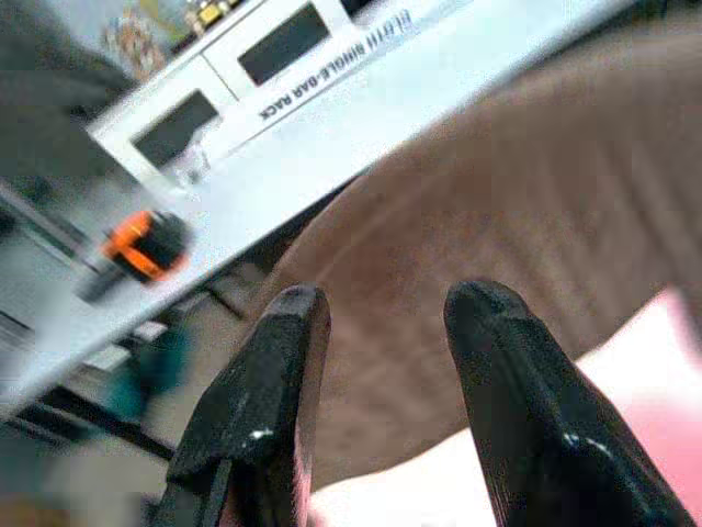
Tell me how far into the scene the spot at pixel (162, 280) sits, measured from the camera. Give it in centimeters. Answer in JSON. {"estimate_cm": 73.4}
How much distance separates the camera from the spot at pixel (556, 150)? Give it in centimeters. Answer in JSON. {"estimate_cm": 42.3}
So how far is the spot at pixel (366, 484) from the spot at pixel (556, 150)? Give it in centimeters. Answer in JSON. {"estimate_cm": 37.7}
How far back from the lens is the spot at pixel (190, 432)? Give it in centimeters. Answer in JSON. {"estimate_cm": 6.1}
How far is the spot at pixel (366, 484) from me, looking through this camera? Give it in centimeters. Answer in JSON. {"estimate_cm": 45.2}
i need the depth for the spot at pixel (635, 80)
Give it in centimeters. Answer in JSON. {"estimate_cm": 40.0}
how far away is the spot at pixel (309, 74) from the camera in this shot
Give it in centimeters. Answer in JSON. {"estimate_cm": 88.0}
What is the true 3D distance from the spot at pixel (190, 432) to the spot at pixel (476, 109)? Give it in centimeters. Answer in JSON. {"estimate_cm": 45.5}
